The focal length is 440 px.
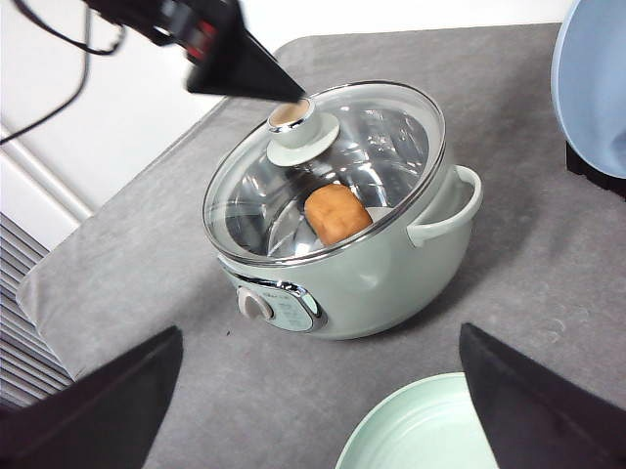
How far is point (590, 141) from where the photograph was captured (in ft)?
1.29

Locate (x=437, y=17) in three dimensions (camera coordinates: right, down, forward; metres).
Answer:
(0.201, -0.374, 0.769)

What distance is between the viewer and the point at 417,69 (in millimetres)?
714

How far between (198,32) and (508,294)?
1.098ft

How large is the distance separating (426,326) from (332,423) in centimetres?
12.0

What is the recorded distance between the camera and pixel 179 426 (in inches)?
17.38

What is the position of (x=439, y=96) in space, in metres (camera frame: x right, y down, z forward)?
(0.171, -0.198, 0.642)

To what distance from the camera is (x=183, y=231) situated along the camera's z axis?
670 mm

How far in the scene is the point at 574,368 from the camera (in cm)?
33.6

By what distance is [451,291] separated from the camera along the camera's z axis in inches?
16.58

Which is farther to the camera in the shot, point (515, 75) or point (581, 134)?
point (515, 75)

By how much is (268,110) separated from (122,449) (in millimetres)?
788

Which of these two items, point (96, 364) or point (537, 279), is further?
point (96, 364)

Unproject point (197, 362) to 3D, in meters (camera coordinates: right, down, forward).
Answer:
(-0.137, 0.142, 0.488)

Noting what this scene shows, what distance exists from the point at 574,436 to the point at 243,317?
0.45 metres

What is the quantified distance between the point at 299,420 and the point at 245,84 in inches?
11.52

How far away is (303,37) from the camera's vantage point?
1.00 m

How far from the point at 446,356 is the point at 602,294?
135mm

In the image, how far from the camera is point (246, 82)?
356 mm

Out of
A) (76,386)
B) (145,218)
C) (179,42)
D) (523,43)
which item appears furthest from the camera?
(145,218)

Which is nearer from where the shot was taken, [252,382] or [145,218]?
[252,382]

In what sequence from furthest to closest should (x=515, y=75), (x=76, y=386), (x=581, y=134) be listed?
(x=515, y=75) → (x=581, y=134) → (x=76, y=386)

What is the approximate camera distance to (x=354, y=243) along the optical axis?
0.33 m
